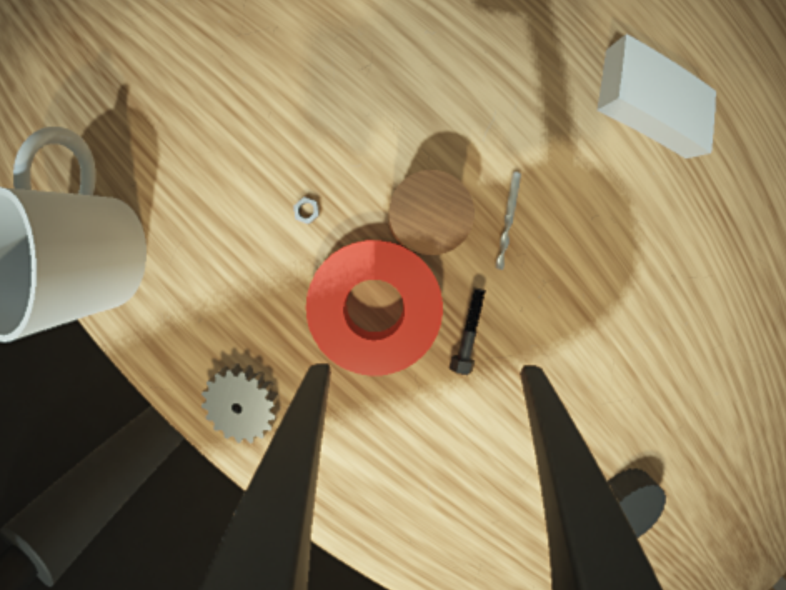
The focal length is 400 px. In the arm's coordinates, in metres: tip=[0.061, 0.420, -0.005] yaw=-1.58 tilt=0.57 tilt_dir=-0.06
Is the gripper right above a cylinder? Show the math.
Cylinder: at (432, 212)
Spot straight below the gripper: (411, 318)
Offset right in the picture ≈ 0.006 m
Offset up in the picture ≈ 0.053 m
Picture right, in the arm's axes = (cos(yaw), sin(yaw)) = (cos(-1.58), sin(-1.58)) = (-0.009, -1.000)
Picture up, in the arm's axes = (-sin(yaw), cos(yaw)) = (1.000, -0.009)
Move = offset right * picture right + offset up * picture up = 0.006 * (-0.009, -1.000) + 0.053 * (1.000, -0.009) = (0.053, -0.006) m
Target = tip + move = (0.061, 0.420) + (0.053, -0.006) = (0.114, 0.414) m
Length of the move = sqrt(0.053^2 + (-0.006)^2) = 0.053 m
Lined up (within 0.02 m)? 0.053 >= 0.02, so no
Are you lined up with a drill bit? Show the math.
Drill bit: at (508, 217)
Spot straight below the gripper: (411, 318)
Offset right in the picture ≈ 0.056 m
Offset up in the picture ≈ 0.055 m
Picture right, in the arm's axes = (cos(yaw), sin(yaw)) = (cos(-1.58), sin(-1.58)) = (-0.009, -1.000)
Picture up, in the arm's axes = (-sin(yaw), cos(yaw)) = (1.000, -0.009)
Move = offset right * picture right + offset up * picture up = 0.056 * (-0.009, -1.000) + 0.055 * (1.000, -0.009) = (0.054, -0.056) m
Target = tip + move = (0.061, 0.420) + (0.054, -0.056) = (0.115, 0.364) m
Length of the move = sqrt(0.054^2 + (-0.056)^2) = 0.078 m
Lined up (within 0.02 m)? 0.078 >= 0.02, so no
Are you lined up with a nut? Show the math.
Nut: at (298, 207)
Spot straight below the gripper: (411, 318)
Offset right in the picture ≈ -0.061 m
Offset up in the picture ≈ 0.058 m
Picture right, in the arm's axes = (cos(yaw), sin(yaw)) = (cos(-1.58), sin(-1.58)) = (-0.009, -1.000)
Picture up, in the arm's axes = (-sin(yaw), cos(yaw)) = (1.000, -0.009)
Move = offset right * picture right + offset up * picture up = -0.061 * (-0.009, -1.000) + 0.058 * (1.000, -0.009) = (0.059, 0.060) m
Target = tip + move = (0.061, 0.420) + (0.059, 0.060) = (0.120, 0.480) m
Length of the move = sqrt(0.059^2 + 0.060^2) = 0.084 m
Lined up (within 0.02 m)? 0.084 >= 0.02, so no
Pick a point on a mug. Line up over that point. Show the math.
Mug: at (65, 249)
Spot straight below the gripper: (411, 318)
Offset right in the picture ≈ -0.164 m
Offset up in the picture ≈ 0.042 m
Picture right, in the arm's axes = (cos(yaw), sin(yaw)) = (cos(-1.58), sin(-1.58)) = (-0.009, -1.000)
Picture up, in the arm's axes = (-sin(yaw), cos(yaw)) = (1.000, -0.009)
Move = offset right * picture right + offset up * picture up = -0.164 * (-0.009, -1.000) + 0.042 * (1.000, -0.009) = (0.043, 0.164) m
Target = tip + move = (0.061, 0.420) + (0.043, 0.164) = (0.104, 0.584) m
Length of the move = sqrt(0.043^2 + 0.164^2) = 0.170 m
Lined up before the move (within 0.02 m)? 0.170 >= 0.02, so no
